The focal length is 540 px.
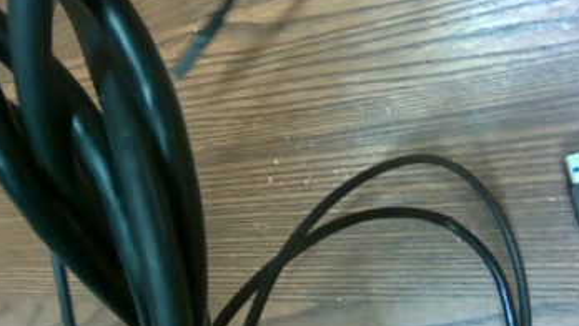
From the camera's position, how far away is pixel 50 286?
369mm

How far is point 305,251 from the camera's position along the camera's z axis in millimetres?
298

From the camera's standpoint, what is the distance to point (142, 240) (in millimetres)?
68

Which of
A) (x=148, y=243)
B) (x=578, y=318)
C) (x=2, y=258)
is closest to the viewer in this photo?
(x=148, y=243)

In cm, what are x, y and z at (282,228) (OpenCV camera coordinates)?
(-0.5, 3.6, 30.1)

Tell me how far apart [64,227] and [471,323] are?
0.240m

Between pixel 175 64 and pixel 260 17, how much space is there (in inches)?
2.30

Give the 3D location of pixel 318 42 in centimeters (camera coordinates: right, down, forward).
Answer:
(1.4, -6.2, 28.2)

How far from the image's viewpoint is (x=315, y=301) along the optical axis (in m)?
0.300

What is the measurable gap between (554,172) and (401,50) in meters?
0.086

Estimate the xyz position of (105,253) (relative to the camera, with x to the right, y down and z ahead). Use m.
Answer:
(-0.029, 0.014, 0.081)

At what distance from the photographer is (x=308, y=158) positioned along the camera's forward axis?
0.291 m

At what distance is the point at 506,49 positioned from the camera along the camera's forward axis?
25.4cm

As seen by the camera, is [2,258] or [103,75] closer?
[103,75]

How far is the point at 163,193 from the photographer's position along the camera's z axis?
0.070 metres

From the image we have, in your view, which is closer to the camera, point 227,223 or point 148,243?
point 148,243

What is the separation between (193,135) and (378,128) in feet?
0.348

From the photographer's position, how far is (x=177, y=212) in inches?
2.94

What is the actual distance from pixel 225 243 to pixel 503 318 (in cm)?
14.6

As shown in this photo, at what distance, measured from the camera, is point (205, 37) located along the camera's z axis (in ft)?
0.995

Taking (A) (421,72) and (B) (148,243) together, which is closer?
(B) (148,243)

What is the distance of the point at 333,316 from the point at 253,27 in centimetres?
16.2

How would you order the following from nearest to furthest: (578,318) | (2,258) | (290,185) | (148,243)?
1. (148,243)
2. (578,318)
3. (290,185)
4. (2,258)
